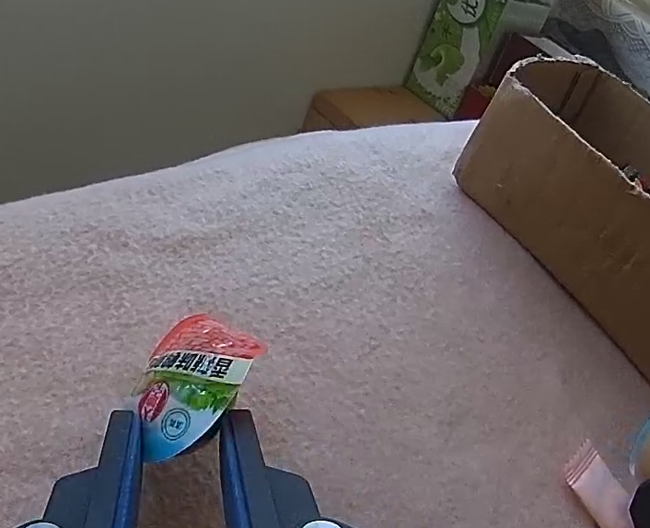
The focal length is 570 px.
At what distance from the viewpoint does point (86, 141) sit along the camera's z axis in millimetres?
632

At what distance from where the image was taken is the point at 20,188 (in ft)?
1.99

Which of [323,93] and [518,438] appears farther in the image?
[323,93]

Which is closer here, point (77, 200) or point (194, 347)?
point (194, 347)

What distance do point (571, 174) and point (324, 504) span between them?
0.529 ft

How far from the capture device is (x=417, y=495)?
15.1 centimetres

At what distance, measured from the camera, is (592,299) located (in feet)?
0.77

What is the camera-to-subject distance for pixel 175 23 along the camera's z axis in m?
0.60

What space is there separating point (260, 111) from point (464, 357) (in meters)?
0.68

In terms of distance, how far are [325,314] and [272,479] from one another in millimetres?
94

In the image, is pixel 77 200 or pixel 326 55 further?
pixel 326 55

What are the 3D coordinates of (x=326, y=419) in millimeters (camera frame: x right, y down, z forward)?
(1, 44, 158)

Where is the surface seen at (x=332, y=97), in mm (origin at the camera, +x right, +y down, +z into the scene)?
(20, -263, 875)

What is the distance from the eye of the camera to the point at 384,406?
0.554ft

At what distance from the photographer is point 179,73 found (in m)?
0.66

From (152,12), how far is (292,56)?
0.25 m

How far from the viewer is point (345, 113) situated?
84.9cm

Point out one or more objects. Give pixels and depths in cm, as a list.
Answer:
- red packet [197,384]: 11.4 cm
